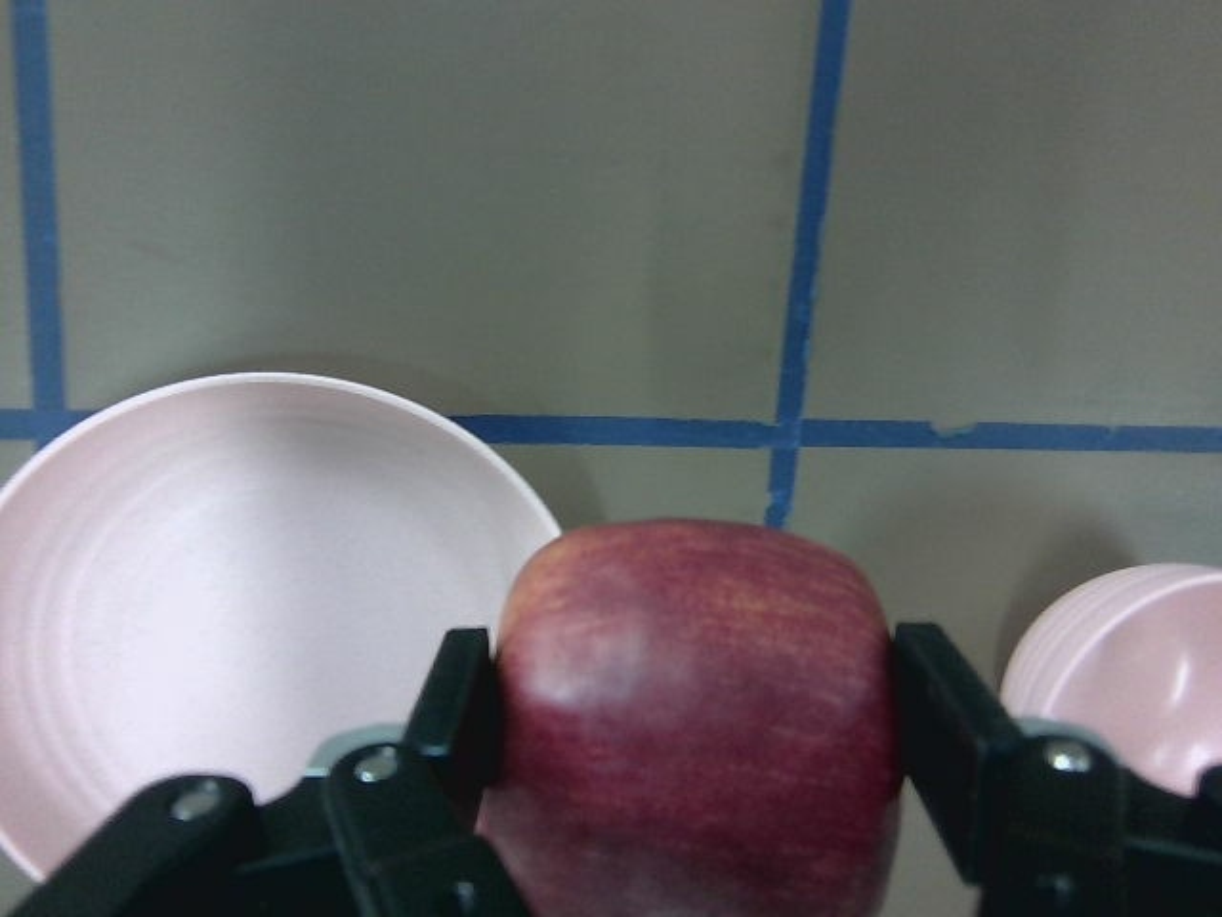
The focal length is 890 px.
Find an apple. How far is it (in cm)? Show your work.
Position in the image: (701, 763)
Edge pixels: (505, 718), (892, 718)
Apparent size = 892 - 505 = 387 px
Actual size: about 6.3 cm
Distance = focal length * actual size / apparent size = 890 * 6.3 / 387 = 14.5 cm
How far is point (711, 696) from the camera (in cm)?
13.8
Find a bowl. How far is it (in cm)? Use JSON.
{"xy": [243, 554], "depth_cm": 29.3}
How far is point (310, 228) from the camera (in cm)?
28.0
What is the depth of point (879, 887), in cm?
14.3
